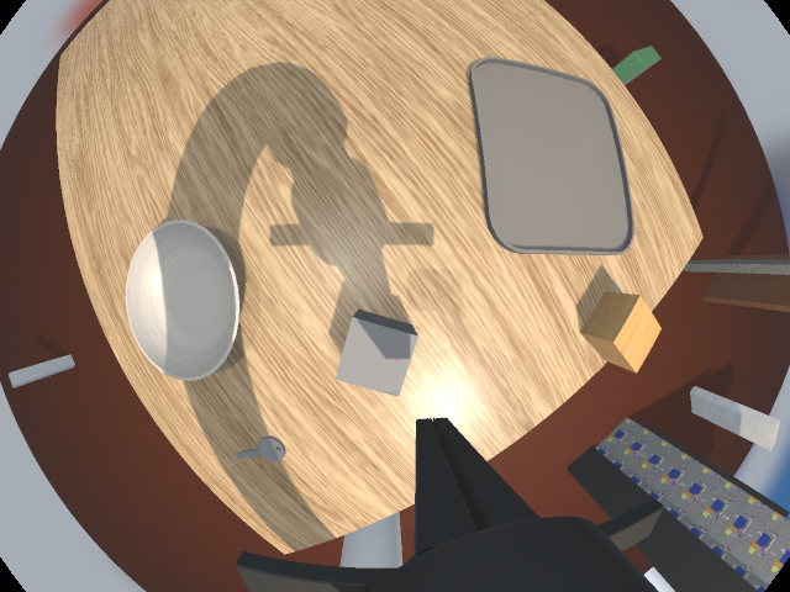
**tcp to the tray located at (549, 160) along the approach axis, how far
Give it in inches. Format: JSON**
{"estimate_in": 3.5}

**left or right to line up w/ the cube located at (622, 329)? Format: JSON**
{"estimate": "right"}

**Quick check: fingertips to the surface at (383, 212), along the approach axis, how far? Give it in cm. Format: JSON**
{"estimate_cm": 9.7}

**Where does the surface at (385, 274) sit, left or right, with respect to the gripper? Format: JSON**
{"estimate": "left"}

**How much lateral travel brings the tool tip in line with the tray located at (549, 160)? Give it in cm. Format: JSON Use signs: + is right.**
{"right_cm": 13.1}

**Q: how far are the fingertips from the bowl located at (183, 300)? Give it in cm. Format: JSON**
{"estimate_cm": 24.6}

